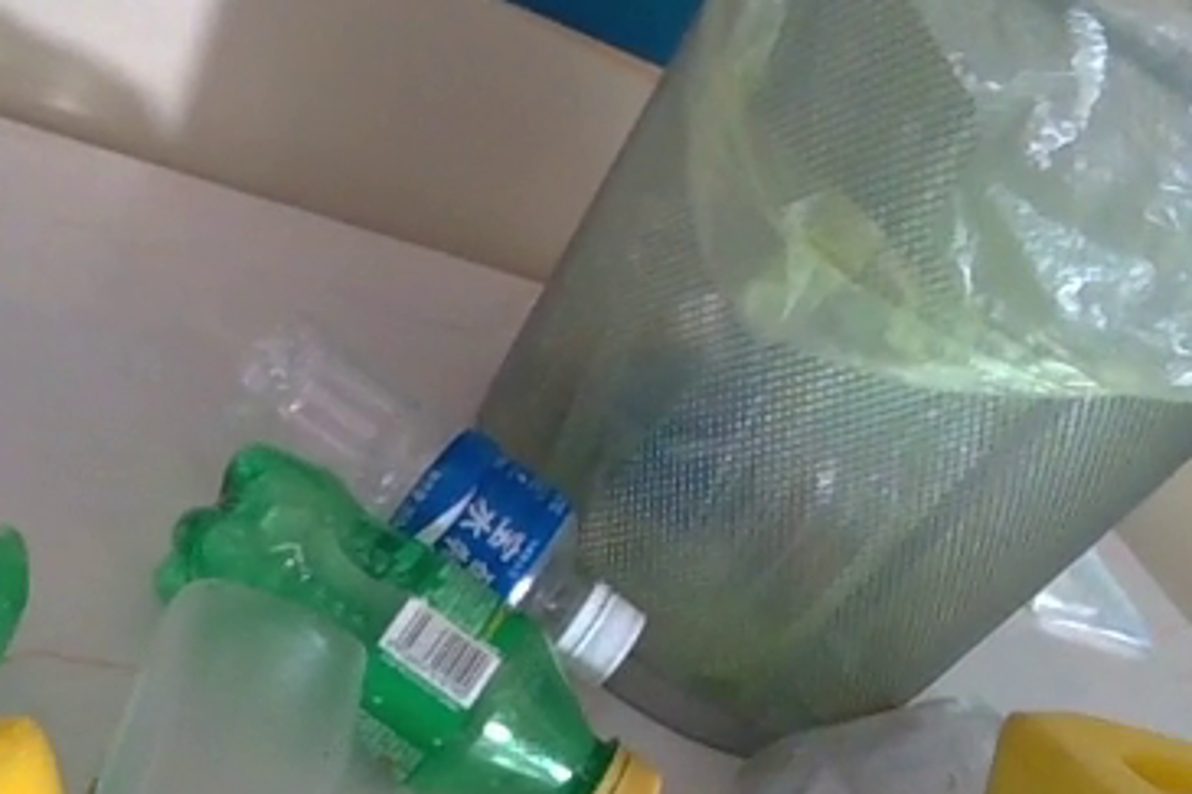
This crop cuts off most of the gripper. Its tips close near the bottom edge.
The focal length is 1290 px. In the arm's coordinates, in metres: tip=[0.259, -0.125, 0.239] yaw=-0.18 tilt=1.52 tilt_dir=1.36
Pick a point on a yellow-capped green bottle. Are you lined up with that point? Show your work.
Yellow-capped green bottle: pixel (354, 602)
Where the gripper would land if lowered vertically: below the picture
Error right in the picture ~ 0.044 m
Error up in the picture ~ 0.209 m
Picture right, in the arm's axes = (cos(yaw), sin(yaw)) = (cos(-0.18), sin(-0.18)) = (0.984, -0.179)
Picture up, in the arm's axes = (-sin(yaw), cos(yaw)) = (0.179, 0.984)
Move = error right * picture right + error up * picture up = 0.044 * (0.984, -0.179) + 0.209 * (0.179, 0.984) = (0.081, 0.198) m
Target = tip + move = (0.259, -0.125) + (0.081, 0.198) = (0.340, 0.073) m
Length of the move = sqrt(0.081**2 + 0.198**2) = 0.214 m
Lined up (within 0.02 m)? 0.214 >= 0.02, so no
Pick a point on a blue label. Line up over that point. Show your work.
Blue label: pixel (488, 504)
Where the gripper would land if lowered vertically: below the picture
Error right in the picture ~ 0.081 m
Error up in the picture ~ 0.267 m
Picture right, in the arm's axes = (cos(yaw), sin(yaw)) = (cos(-0.18), sin(-0.18)) = (0.984, -0.179)
Picture up, in the arm's axes = (-sin(yaw), cos(yaw)) = (0.179, 0.984)
Move = error right * picture right + error up * picture up = 0.081 * (0.984, -0.179) + 0.267 * (0.179, 0.984) = (0.127, 0.248) m
Target = tip + move = (0.259, -0.125) + (0.127, 0.248) = (0.386, 0.123) m
Length of the move = sqrt(0.127**2 + 0.248**2) = 0.279 m
Lined up already (within 0.02 m)? 0.279 >= 0.02, so no
